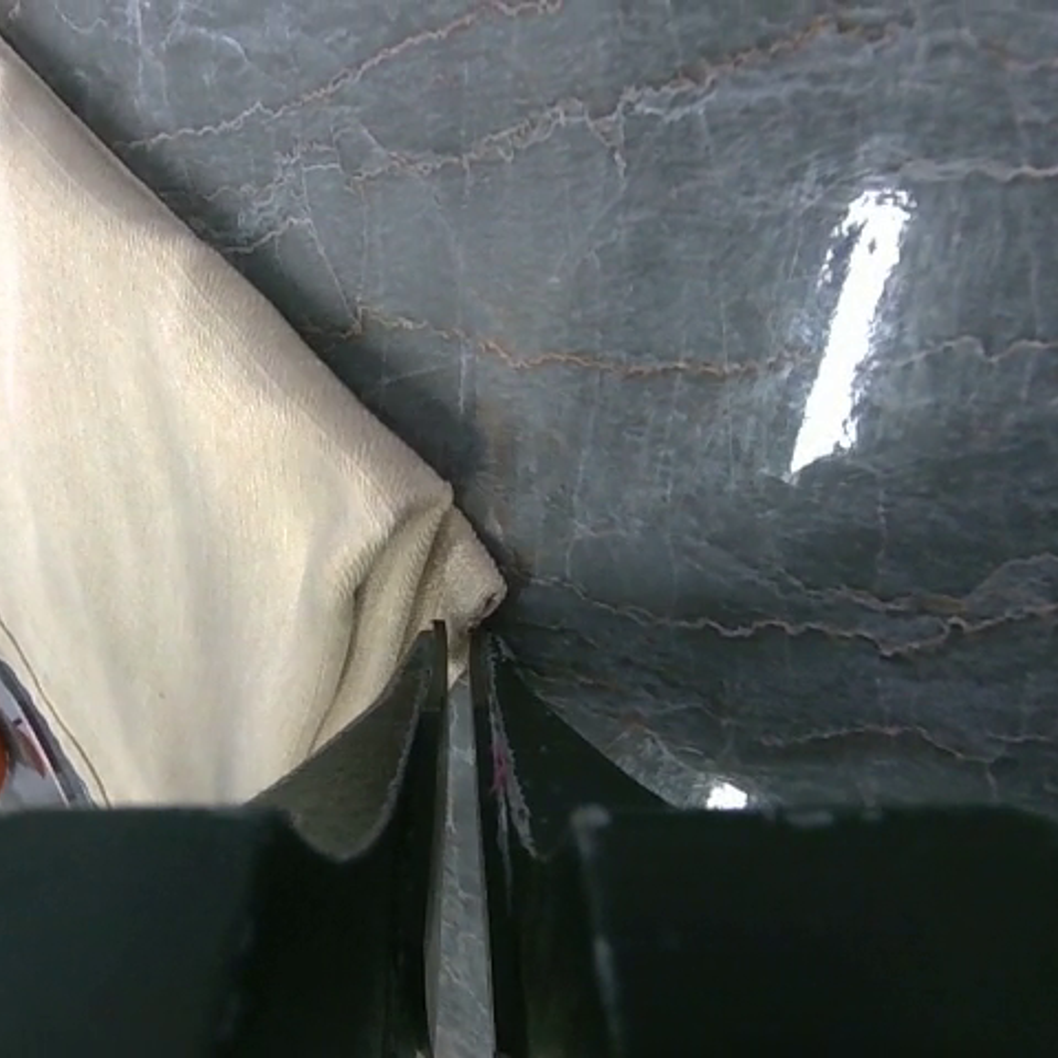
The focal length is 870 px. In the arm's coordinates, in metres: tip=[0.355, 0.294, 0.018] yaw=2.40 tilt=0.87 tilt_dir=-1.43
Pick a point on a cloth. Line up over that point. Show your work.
Cloth: pixel (170, 519)
Where the gripper would land: (462, 650)
Gap right in the picture ≈ -0.100 m
Gap up in the picture ≈ 0.000 m
Picture right, in the arm's axes = (cos(yaw), sin(yaw)) = (cos(2.40), sin(2.40)) = (-0.737, 0.675)
Picture up, in the arm's axes = (-sin(yaw), cos(yaw)) = (-0.675, -0.737)
Move = gap right × picture right + gap up × picture up = -0.100 × (-0.737, 0.675) + 0.000 × (-0.675, -0.737) = (0.074, -0.068) m
Goal = tip + move = (0.355, 0.294) + (0.074, -0.068) = (0.429, 0.226) m
Distance to move = √(0.074² + (-0.068)²) = 0.100 m
Lined up already (within 0.02 m)? 0.100 ≥ 0.02, so no
